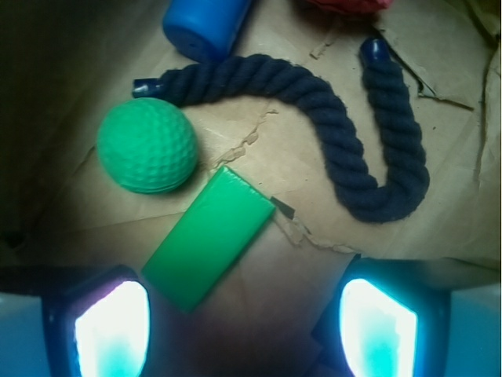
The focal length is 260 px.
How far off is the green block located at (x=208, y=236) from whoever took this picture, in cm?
11.1 cm
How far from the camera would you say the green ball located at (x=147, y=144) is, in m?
0.095 m
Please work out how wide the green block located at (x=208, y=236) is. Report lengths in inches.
1.2 in
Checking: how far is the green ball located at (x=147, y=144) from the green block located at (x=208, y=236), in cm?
4.5 cm
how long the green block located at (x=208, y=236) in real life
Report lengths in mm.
62 mm
